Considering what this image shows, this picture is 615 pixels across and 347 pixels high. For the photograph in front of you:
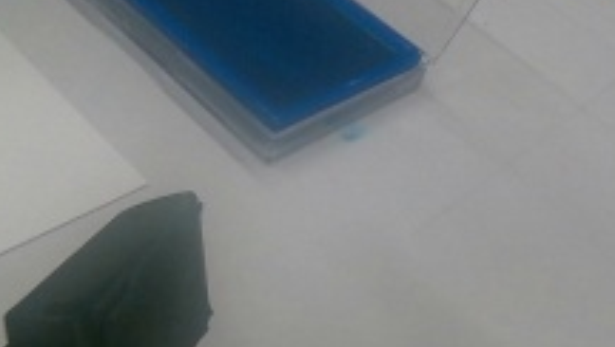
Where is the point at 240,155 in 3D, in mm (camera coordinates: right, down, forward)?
(-22, -6, 214)

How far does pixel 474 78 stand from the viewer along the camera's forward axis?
0.917 feet

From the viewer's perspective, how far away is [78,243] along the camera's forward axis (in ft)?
0.582

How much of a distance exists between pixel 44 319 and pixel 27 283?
11.2 centimetres

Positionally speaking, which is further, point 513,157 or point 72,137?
point 513,157

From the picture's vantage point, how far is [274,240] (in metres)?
0.192

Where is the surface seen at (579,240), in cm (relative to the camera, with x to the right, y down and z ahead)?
(10.2, 2.5, 22.0)

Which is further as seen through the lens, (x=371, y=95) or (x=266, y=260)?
(x=371, y=95)

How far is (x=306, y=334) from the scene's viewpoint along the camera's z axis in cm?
17.1

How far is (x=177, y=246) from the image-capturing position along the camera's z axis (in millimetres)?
87

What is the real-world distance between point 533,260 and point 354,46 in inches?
4.25

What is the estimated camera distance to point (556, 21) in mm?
341

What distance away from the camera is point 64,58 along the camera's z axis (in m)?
0.229

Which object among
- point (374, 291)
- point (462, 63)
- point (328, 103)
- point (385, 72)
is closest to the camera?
point (374, 291)

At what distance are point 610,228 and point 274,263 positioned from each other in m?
0.135

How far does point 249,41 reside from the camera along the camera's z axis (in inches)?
9.29

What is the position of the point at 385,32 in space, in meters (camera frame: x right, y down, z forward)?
(0.033, -0.058, 0.257)

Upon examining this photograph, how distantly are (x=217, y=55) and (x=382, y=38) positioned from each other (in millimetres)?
71

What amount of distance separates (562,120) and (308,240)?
14.7 centimetres

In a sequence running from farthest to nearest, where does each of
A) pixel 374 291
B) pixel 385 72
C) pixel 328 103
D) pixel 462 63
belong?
pixel 462 63, pixel 385 72, pixel 328 103, pixel 374 291

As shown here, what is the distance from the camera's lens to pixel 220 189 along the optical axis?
0.202m

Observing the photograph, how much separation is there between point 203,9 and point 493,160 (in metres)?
0.126

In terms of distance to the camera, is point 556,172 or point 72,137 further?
point 556,172
